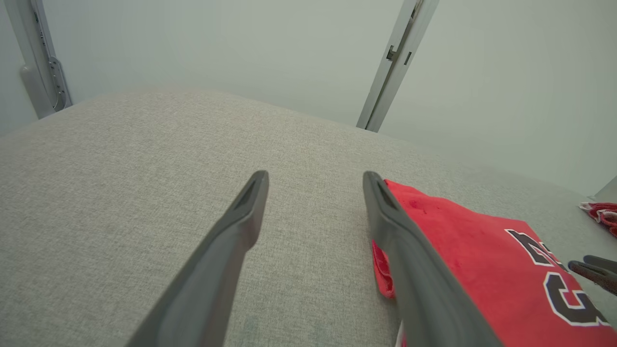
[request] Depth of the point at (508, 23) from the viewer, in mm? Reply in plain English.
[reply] Looking through the camera, the point at (508, 23) is about 581 millimeters away.
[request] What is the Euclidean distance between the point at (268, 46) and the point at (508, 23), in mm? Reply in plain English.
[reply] A string stretched from the point at (268, 46) to the point at (508, 23) would measure 632 millimeters.
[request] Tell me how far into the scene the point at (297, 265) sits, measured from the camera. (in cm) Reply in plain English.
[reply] The camera sees the point at (297, 265) at a depth of 19.3 centimeters.
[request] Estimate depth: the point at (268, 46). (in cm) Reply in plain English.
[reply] The camera sees the point at (268, 46) at a depth of 64.0 centimeters.
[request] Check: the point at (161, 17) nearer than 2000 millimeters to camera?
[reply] Yep.
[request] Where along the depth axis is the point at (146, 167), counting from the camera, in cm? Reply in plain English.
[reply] Along the camera's viewing axis, the point at (146, 167) is 23.7 centimeters out.
